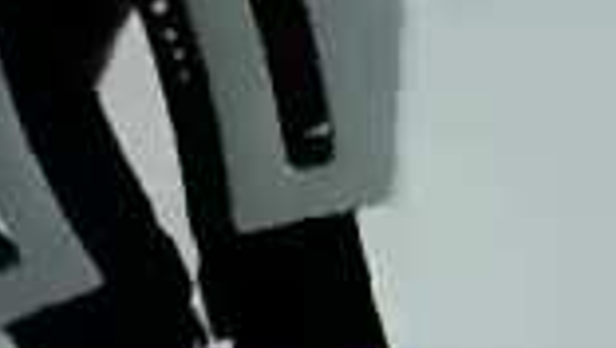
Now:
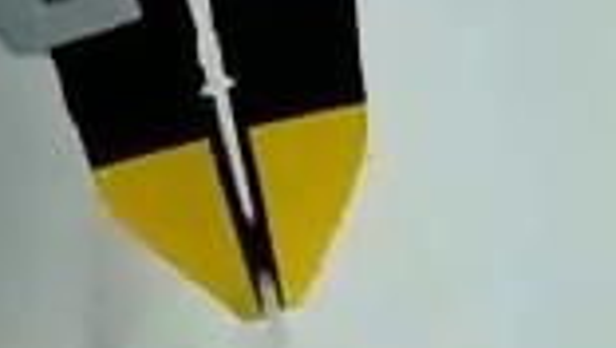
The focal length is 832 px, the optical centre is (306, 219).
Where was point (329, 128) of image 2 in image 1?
moved
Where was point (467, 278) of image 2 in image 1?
out of view
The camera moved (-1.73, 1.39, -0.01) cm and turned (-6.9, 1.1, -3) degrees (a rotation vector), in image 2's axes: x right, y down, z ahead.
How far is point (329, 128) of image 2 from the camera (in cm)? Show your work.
Match in image 1: it moved, so can't triangulate
Depth ≈ 14.6 cm
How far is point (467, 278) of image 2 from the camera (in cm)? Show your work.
Match in image 1: out of view, so can't triangulate
Depth ≈ 25.6 cm
